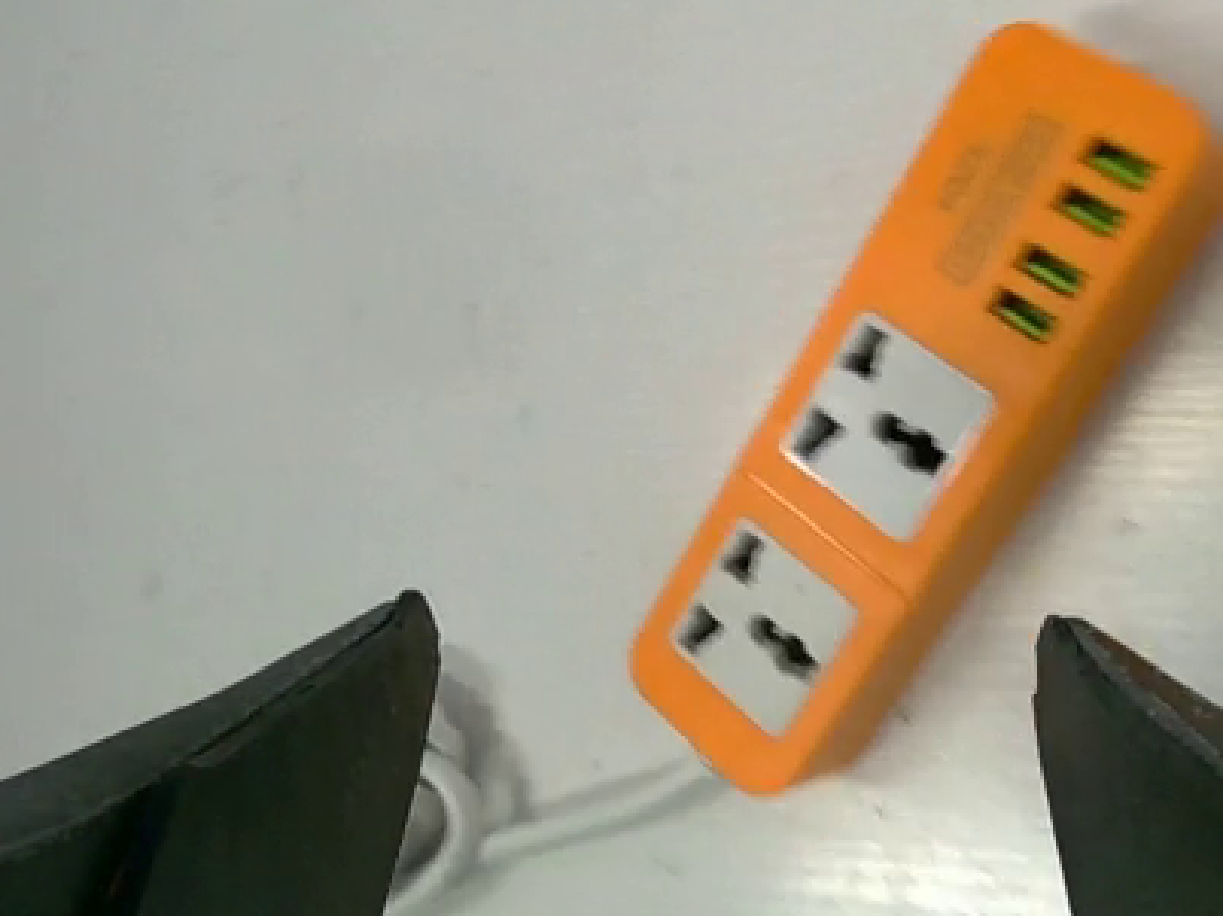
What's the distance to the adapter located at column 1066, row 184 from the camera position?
21.6 centimeters.
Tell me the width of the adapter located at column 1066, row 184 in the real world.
5.4 centimeters.
